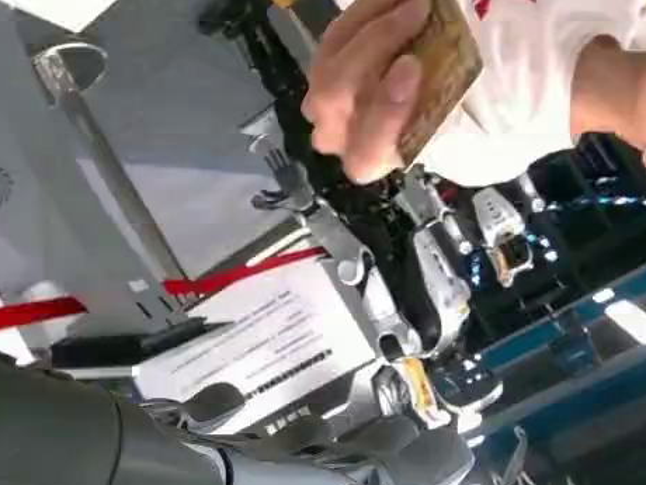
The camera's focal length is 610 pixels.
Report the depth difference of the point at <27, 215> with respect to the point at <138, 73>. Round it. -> -107 cm
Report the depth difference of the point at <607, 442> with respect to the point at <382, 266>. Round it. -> 175 cm
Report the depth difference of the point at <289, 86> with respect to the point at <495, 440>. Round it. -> -192 cm
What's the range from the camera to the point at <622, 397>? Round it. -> 387 cm
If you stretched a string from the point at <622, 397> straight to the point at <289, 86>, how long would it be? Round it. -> 310 cm
